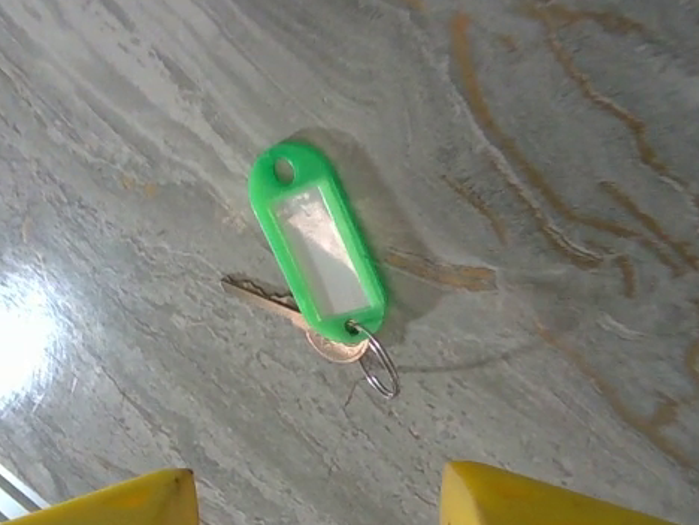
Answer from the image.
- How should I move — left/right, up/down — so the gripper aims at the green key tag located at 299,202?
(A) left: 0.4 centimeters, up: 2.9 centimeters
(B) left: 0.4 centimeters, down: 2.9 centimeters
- A
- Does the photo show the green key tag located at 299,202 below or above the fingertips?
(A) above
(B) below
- A
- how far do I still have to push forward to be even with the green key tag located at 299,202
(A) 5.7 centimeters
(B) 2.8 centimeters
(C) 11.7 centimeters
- A
